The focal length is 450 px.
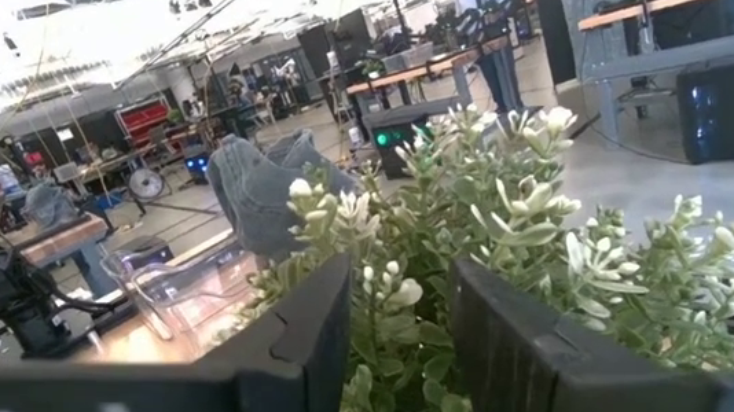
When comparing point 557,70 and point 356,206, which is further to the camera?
point 557,70

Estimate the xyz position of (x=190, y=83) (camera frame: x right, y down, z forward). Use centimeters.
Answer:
(-194.5, -135.6, 486.8)

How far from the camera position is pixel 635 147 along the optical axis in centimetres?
284.5

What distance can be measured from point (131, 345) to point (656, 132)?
3.31 meters

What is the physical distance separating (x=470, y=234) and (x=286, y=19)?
4992mm

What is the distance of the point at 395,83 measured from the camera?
3693 mm

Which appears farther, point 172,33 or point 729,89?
point 172,33

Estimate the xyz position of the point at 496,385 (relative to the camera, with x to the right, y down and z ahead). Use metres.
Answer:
(0.023, 0.031, 0.078)

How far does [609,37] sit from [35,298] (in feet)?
10.49

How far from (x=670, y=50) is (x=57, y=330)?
3.05 m

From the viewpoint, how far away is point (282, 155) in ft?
1.62

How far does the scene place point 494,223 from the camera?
14.6 cm

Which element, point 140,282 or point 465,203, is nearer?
point 465,203

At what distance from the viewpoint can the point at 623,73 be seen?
2.76 meters

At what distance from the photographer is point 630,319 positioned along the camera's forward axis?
13.1cm

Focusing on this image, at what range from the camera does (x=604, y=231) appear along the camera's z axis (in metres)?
0.14

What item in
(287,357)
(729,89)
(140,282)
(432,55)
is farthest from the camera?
(432,55)

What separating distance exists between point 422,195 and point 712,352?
0.325 feet

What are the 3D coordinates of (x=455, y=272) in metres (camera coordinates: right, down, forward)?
(0.019, 0.014, 0.097)

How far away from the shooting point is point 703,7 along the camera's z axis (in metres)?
2.36

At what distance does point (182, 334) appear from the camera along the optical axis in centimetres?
54.7

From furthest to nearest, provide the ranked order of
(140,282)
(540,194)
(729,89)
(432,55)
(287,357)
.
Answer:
(432,55) > (729,89) > (140,282) > (540,194) > (287,357)

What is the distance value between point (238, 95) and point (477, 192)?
16.855ft
